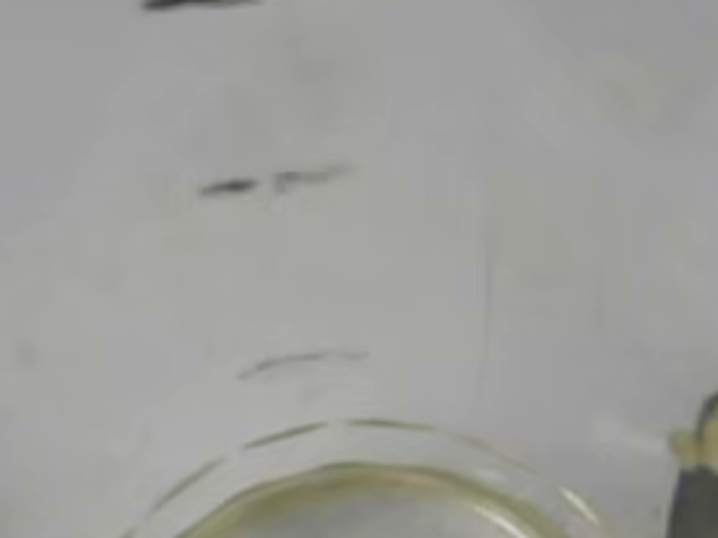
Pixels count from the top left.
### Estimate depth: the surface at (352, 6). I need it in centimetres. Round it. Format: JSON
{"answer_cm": 19}

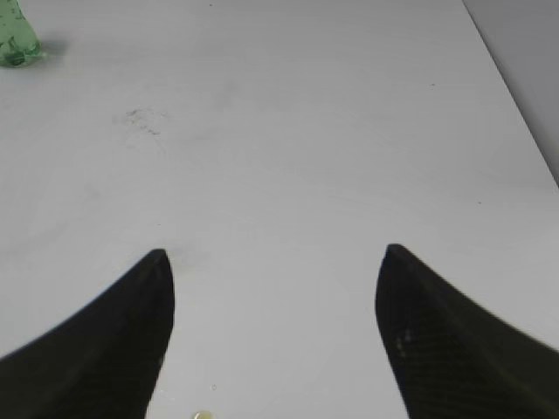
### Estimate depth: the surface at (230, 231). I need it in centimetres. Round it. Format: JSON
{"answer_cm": 39}

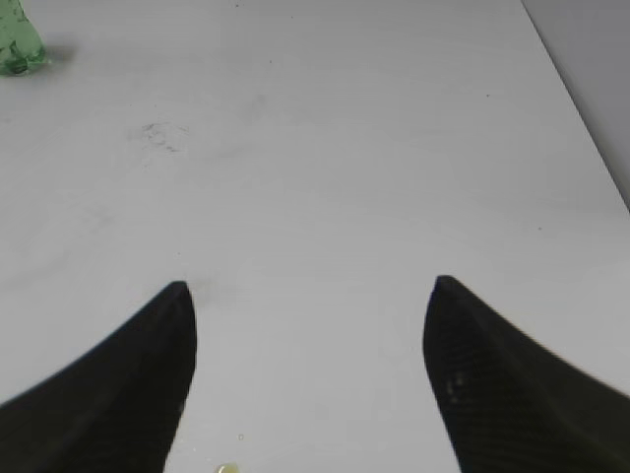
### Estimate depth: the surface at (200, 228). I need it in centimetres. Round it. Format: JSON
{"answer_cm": 41}

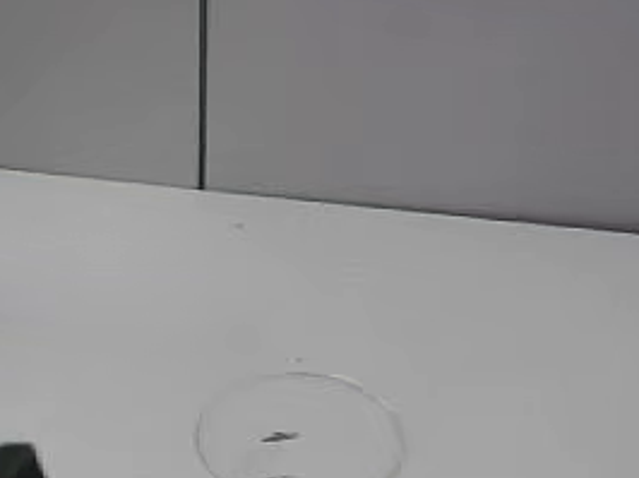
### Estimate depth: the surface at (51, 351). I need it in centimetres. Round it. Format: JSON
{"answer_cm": 58}

